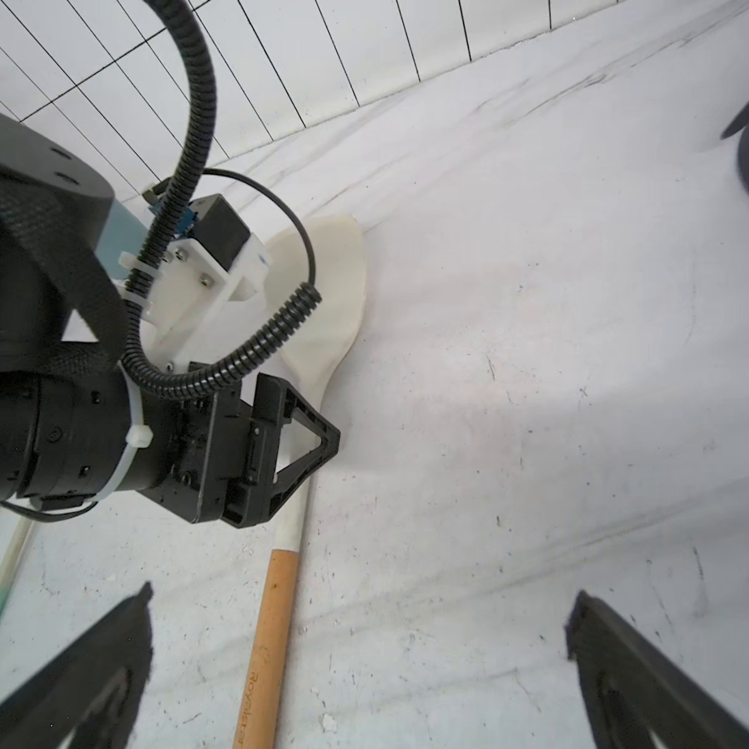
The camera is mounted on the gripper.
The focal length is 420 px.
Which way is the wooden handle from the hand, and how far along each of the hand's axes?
left: 0.054 m, down: 0.147 m and forward: 0.075 m
